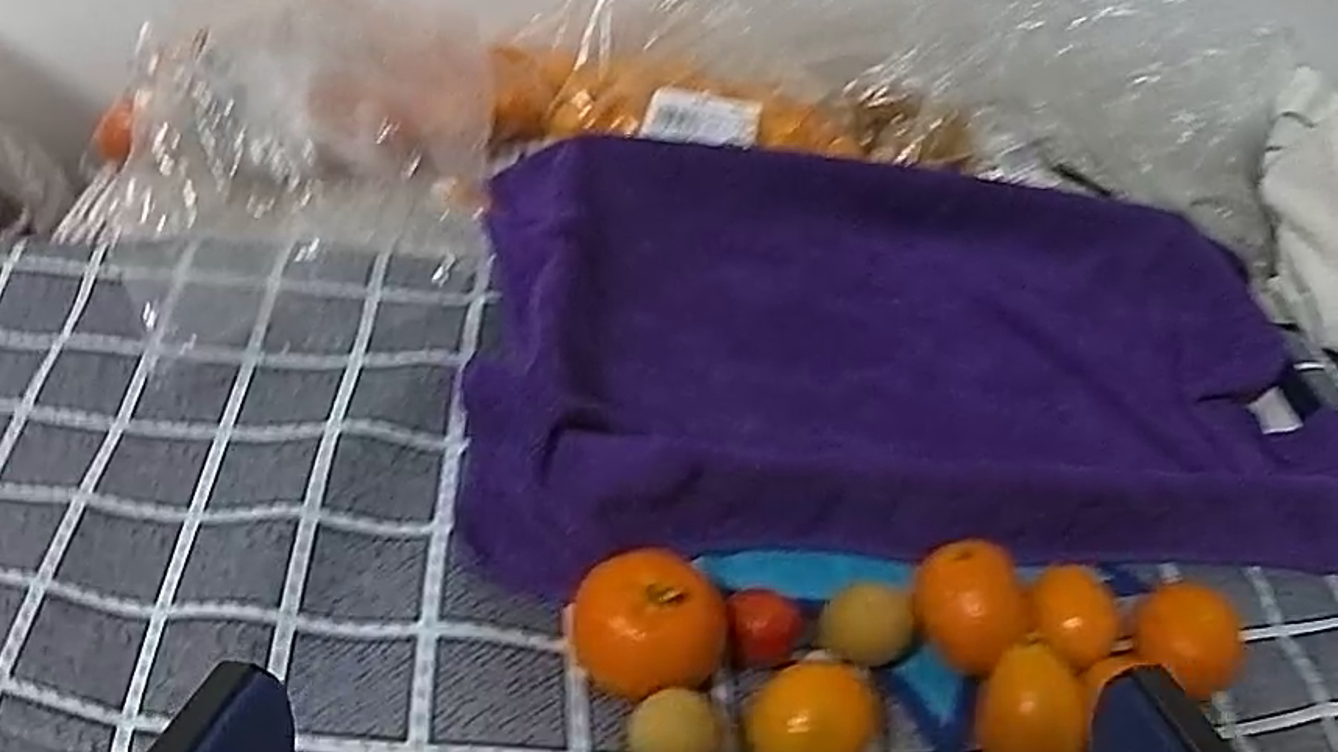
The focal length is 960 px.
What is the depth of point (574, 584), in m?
0.28
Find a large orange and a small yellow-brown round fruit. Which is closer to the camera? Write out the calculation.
Large orange: at (646, 621), depth ~ 24.2 cm
Small yellow-brown round fruit: at (870, 627), depth ~ 26.6 cm
Comparison: 24.2 < 26.6
Answer: large orange
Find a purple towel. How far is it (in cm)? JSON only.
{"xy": [741, 347], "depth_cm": 37.5}
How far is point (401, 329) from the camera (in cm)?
35.6
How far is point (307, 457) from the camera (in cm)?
30.0
